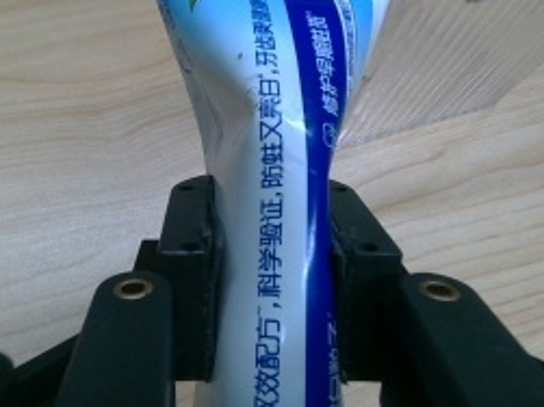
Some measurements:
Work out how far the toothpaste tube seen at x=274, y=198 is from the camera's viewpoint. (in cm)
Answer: ~7.6 cm
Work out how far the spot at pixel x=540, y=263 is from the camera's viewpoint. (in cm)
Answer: ~21.2 cm
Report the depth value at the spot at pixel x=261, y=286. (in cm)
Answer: ~7.6 cm
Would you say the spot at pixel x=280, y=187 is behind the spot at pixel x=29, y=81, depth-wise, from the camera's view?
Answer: no
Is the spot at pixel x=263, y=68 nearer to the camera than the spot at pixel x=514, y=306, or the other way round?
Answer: the spot at pixel x=263, y=68
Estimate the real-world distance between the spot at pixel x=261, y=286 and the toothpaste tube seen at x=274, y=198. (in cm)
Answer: ~1.4 cm
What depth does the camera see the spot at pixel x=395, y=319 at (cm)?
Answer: ~7.7 cm
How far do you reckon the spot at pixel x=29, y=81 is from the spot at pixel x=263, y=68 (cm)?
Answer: ~17.0 cm
